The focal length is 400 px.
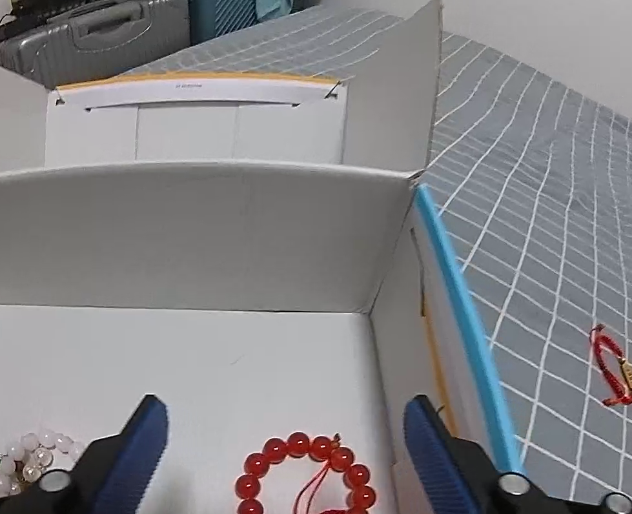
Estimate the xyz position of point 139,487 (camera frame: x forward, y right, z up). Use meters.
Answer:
(0.078, -0.043, -0.055)

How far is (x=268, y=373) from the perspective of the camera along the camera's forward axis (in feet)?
0.809

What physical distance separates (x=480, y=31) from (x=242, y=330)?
110.9cm

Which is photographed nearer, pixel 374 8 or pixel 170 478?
pixel 170 478

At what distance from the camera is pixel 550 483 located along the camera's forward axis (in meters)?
0.203

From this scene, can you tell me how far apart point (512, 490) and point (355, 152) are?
1.110 feet

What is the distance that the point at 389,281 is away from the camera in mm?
249

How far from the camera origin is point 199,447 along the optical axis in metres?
0.205

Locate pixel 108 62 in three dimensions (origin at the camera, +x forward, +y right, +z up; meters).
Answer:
(0.687, -0.424, 0.424)

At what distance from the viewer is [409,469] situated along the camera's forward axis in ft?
0.619

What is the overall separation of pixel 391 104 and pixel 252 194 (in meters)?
0.132

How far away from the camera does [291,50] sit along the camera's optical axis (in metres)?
0.804

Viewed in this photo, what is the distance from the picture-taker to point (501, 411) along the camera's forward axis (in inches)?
4.81

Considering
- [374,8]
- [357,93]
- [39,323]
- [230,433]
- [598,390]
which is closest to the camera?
[230,433]

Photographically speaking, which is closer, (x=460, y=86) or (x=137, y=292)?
(x=137, y=292)

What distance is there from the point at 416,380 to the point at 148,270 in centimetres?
17.5

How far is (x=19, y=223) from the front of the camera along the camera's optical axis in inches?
7.76

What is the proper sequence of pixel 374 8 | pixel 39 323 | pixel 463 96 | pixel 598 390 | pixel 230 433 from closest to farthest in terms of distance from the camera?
1. pixel 230 433
2. pixel 39 323
3. pixel 598 390
4. pixel 463 96
5. pixel 374 8

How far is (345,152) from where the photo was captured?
0.410 m

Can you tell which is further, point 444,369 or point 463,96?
point 463,96

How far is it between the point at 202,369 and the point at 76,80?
0.713m

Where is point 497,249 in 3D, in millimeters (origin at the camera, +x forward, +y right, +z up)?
(387, 190, 11)

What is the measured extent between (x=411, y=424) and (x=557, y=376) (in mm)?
248
